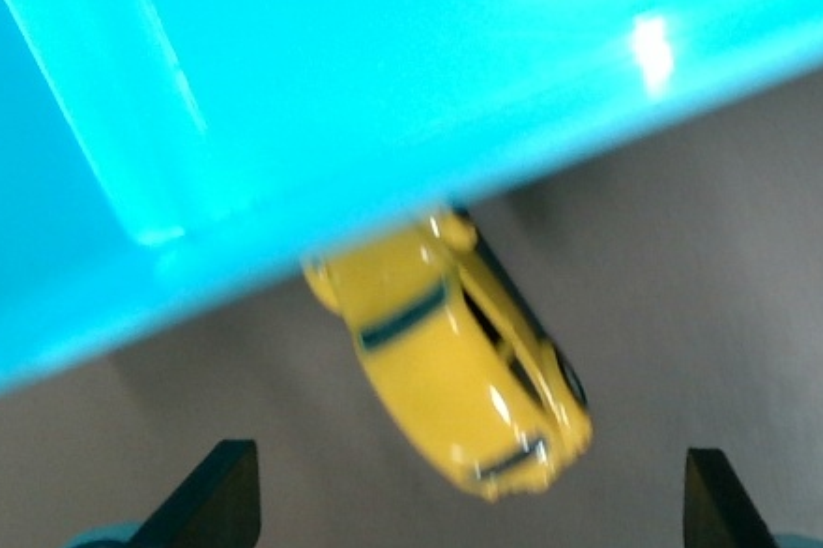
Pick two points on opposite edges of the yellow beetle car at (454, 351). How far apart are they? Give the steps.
Real size ≈ 8.8 cm
Endpoints: (377, 240), (547, 486)
Size in the image = √((547 − 377)² + (486 − 240)²) = 299 px
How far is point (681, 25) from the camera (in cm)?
20.3
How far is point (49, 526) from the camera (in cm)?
25.4
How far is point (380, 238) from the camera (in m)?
0.200
